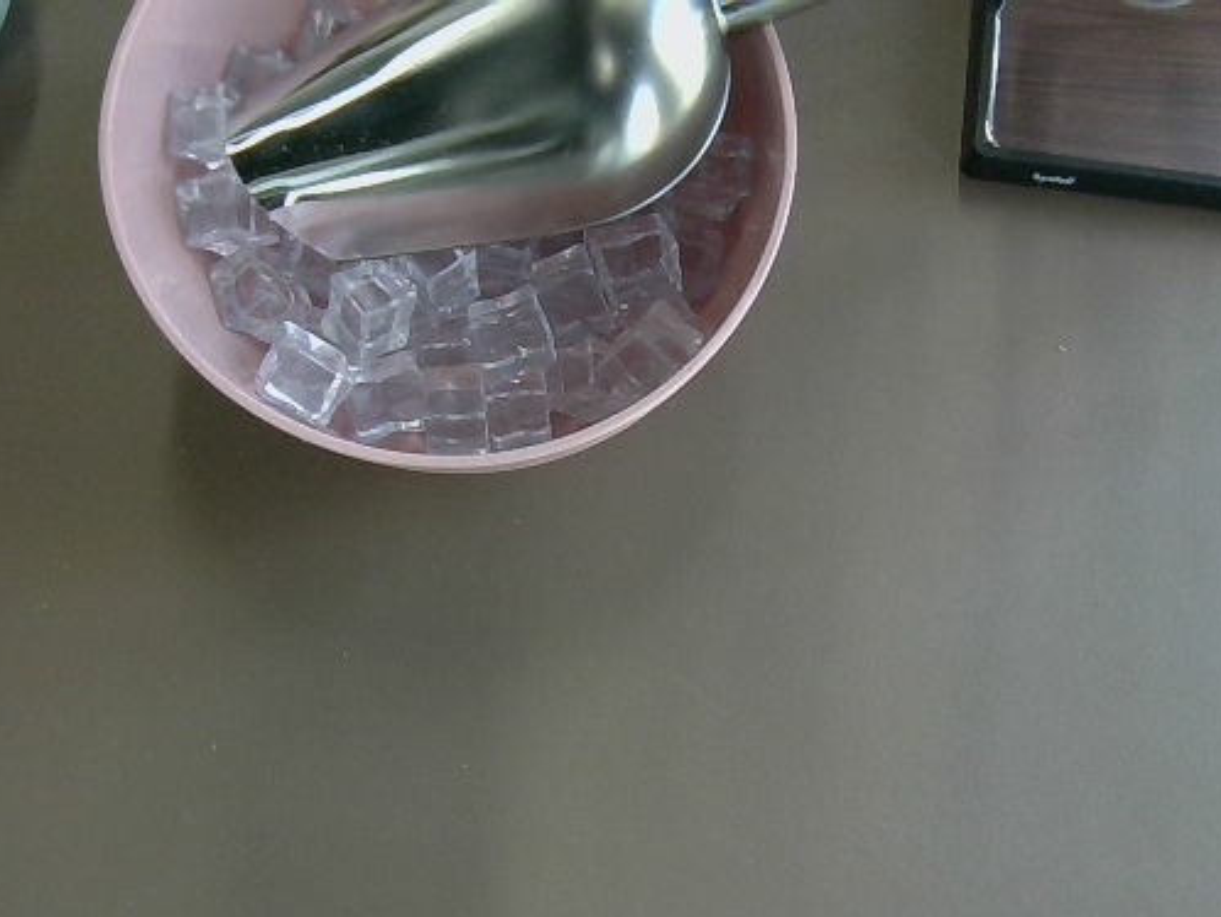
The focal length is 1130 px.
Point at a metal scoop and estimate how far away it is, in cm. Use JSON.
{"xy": [479, 111], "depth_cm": 32.4}
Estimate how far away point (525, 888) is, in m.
0.389
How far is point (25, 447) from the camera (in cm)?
40.3
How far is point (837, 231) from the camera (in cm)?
43.0
